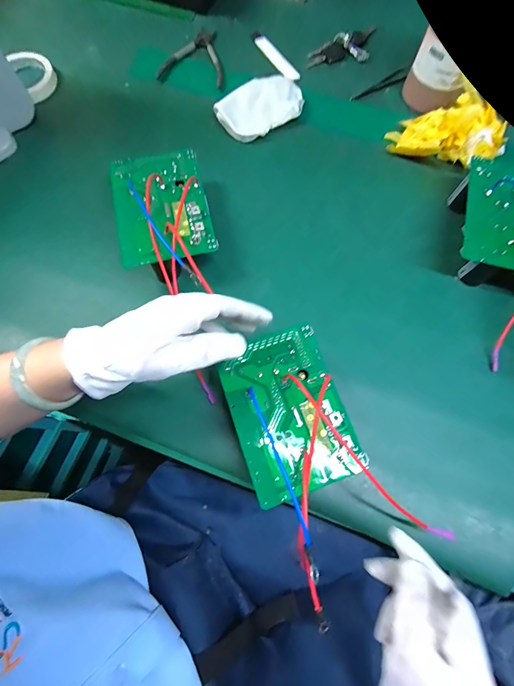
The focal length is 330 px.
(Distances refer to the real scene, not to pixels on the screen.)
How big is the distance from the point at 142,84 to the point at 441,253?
0.53m

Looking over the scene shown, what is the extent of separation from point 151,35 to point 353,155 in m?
0.42

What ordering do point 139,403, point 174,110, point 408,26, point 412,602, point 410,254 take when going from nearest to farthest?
1. point 412,602
2. point 139,403
3. point 410,254
4. point 174,110
5. point 408,26

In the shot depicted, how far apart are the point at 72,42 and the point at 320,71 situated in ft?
1.41

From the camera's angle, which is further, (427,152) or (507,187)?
(427,152)

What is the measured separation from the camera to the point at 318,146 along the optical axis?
1.619 ft

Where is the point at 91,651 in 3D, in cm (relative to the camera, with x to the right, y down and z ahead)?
(-11.6, 21.7, 22.9)

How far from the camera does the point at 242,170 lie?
1.604 ft

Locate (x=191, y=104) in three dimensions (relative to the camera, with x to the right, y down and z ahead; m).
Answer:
(-0.102, -0.372, 0.508)

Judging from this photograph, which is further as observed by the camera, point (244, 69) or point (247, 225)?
point (244, 69)

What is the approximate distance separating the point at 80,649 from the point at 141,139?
575mm

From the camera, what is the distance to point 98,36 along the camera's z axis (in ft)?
1.87

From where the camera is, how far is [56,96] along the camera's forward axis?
1.712 ft

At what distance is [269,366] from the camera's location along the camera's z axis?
1.125 feet

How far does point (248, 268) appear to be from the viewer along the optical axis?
1.437 feet

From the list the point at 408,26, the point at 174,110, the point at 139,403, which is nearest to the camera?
the point at 139,403

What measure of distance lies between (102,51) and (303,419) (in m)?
0.69

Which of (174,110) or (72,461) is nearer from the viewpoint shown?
(174,110)

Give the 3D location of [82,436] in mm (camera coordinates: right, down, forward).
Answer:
(-376, 201, 701)

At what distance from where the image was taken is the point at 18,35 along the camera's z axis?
1.815 feet

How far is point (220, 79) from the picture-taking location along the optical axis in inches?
20.85

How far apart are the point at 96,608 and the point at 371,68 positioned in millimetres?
800

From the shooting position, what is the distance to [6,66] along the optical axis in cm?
50.6
